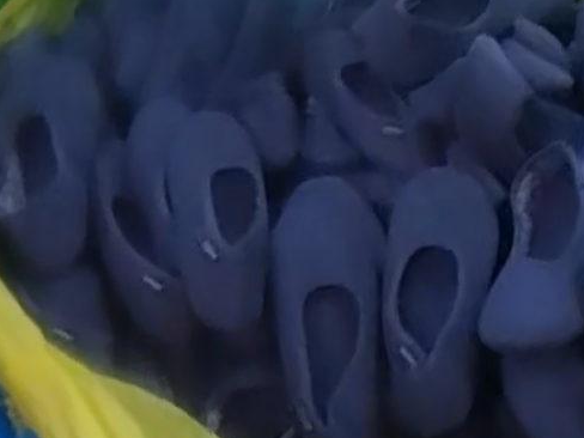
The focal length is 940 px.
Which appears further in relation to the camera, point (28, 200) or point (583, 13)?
point (583, 13)

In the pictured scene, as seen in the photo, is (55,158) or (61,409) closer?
(61,409)

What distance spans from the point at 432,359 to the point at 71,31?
26.72 inches

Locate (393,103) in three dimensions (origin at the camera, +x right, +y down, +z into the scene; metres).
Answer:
(0.111, -0.127, 1.040)

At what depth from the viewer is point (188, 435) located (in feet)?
2.80

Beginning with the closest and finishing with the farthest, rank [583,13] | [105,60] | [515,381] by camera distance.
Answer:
1. [515,381]
2. [105,60]
3. [583,13]

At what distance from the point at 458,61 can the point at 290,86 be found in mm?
204

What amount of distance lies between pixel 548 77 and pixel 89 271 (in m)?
0.57

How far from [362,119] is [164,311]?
0.31m

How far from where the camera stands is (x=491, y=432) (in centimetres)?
92.2

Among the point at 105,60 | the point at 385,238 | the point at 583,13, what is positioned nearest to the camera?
the point at 385,238

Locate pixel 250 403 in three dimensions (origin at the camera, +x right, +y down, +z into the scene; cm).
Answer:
(-4.1, 18.2, 93.0)

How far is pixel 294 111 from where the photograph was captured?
3.478ft

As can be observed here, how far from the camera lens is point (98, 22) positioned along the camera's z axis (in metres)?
1.28

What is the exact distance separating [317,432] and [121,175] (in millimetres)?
345

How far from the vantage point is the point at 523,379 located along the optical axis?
0.86 m

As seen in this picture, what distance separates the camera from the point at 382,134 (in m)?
1.04

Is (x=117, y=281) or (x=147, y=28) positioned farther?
(x=147, y=28)

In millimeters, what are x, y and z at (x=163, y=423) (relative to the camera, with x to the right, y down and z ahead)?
(-115, 183, 846)

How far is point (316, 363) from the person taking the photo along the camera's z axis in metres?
0.88

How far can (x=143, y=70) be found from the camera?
1164 millimetres

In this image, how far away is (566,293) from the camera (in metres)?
0.85

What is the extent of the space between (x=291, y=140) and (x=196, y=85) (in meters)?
0.13
